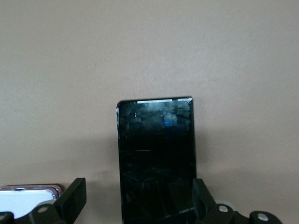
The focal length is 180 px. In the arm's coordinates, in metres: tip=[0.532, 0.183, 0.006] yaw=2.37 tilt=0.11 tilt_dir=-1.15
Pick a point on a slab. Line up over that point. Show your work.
Slab: at (156, 154)
Spot straight below the gripper: (139, 181)
Error right in the image: about 0.015 m
Error up in the image: about 0.026 m
Image right, in the arm's axes = (cos(yaw), sin(yaw)) = (cos(2.37), sin(2.37)) = (-0.717, 0.697)
Image up, in the arm's axes = (-sin(yaw), cos(yaw)) = (-0.697, -0.717)
Move = error right * image right + error up * image up = 0.015 * (-0.717, 0.697) + 0.026 * (-0.697, -0.717) = (-0.029, -0.008) m
New position = tip + move = (0.532, 0.183) + (-0.029, -0.008) = (0.503, 0.175) m
Length of the move = sqrt((-0.029)^2 + (-0.008)^2) = 0.030 m
Already lined up (within 0.02 m)? 0.030 >= 0.02, so no
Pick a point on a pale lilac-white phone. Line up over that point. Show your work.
Pale lilac-white phone: at (28, 196)
Spot straight below the gripper: (139, 181)
Error right in the image: about -0.110 m
Error up in the image: about -0.016 m
Image right, in the arm's axes = (cos(yaw), sin(yaw)) = (cos(2.37), sin(2.37)) = (-0.717, 0.697)
Image up, in the arm's axes = (-sin(yaw), cos(yaw)) = (-0.697, -0.717)
Move = error right * image right + error up * image up = -0.110 * (-0.717, 0.697) + (-0.016) * (-0.697, -0.717) = (0.090, -0.065) m
New position = tip + move = (0.532, 0.183) + (0.090, -0.065) = (0.622, 0.118) m
Length of the move = sqrt(0.090^2 + (-0.065)^2) = 0.111 m
Already lined up (within 0.02 m)? 0.111 >= 0.02, so no
